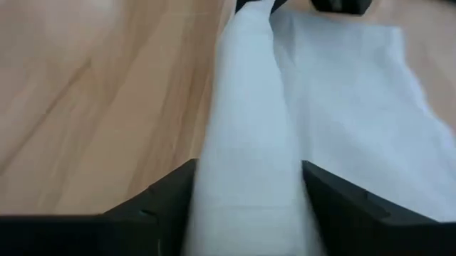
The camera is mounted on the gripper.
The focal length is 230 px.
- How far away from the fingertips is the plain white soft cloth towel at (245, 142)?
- The plain white soft cloth towel at (245, 142) is 2 cm away.
